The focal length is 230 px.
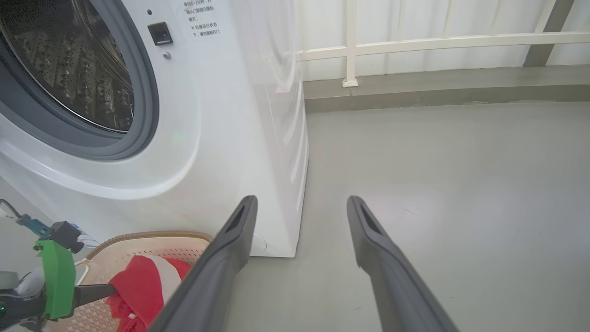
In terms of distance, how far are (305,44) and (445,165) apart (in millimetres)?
829

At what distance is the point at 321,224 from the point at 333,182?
170 mm

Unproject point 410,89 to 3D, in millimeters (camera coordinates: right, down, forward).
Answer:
(526, -426, 1005)

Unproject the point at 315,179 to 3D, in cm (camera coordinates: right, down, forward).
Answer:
(7.0, -1.7, 75.1)

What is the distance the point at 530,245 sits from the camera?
0.48 meters

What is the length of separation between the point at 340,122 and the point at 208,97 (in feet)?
2.70

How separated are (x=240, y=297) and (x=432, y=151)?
0.75m

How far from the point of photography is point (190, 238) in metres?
0.47

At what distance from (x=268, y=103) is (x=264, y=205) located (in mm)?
172

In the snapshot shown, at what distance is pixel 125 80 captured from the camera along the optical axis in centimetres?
68.0

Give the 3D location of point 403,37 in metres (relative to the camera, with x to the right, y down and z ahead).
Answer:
(0.500, -0.672, 1.015)

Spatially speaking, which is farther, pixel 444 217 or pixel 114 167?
pixel 444 217

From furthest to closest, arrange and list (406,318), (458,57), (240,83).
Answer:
1. (458,57)
2. (240,83)
3. (406,318)

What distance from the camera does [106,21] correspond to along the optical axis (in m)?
0.25

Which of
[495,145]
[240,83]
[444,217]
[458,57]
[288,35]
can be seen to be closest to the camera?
[240,83]

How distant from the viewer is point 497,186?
61.9 centimetres

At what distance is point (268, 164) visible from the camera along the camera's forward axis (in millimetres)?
340

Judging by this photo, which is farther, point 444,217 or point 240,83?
point 444,217

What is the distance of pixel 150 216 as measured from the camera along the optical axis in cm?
47.2

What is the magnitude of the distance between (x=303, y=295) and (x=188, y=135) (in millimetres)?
382

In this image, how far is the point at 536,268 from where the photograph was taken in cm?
44.3

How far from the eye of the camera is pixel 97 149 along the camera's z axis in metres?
0.39

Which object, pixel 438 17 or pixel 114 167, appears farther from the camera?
pixel 438 17
